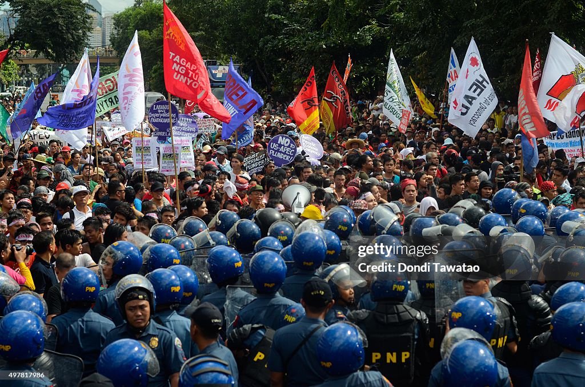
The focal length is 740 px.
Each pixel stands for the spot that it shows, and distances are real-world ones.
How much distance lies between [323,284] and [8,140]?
1281 centimetres

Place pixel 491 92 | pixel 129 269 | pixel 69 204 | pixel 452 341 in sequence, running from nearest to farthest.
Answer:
pixel 452 341, pixel 129 269, pixel 69 204, pixel 491 92

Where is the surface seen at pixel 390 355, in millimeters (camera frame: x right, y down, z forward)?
(656, 1085, 4938)

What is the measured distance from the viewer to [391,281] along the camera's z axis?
5125mm

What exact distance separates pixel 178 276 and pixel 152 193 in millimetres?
5408

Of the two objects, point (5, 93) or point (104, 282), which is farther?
point (5, 93)

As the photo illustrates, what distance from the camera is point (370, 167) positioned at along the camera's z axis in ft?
41.2

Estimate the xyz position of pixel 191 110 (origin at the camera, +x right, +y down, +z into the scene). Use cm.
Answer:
(-308, -254, 2253)

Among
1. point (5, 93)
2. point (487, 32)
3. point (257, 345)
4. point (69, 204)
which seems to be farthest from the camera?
point (5, 93)

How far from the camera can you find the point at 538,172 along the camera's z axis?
1232cm

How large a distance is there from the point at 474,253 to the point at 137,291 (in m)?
2.62

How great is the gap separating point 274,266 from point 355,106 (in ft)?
93.4

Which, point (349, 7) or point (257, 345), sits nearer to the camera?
point (257, 345)

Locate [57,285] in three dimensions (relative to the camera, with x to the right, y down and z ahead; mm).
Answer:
(-2085, 813, 6535)

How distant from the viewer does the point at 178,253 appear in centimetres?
662

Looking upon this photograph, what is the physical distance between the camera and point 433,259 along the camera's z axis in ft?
19.7

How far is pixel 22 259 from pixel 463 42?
55.0 feet

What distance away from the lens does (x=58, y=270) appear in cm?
681

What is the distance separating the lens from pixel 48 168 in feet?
46.7

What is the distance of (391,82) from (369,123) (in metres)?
8.40

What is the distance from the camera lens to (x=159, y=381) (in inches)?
185

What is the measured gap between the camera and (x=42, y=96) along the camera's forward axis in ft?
47.1

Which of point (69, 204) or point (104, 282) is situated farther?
point (69, 204)
